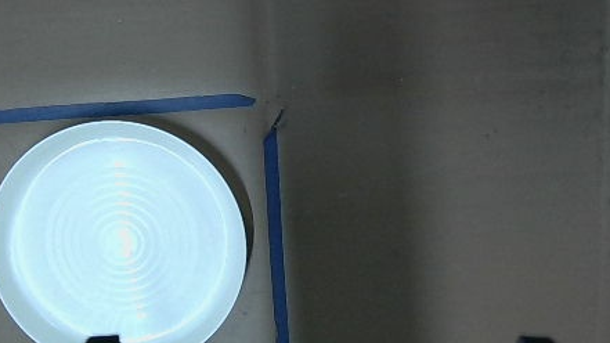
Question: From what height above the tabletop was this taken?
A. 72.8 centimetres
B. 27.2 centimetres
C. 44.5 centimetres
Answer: C. 44.5 centimetres

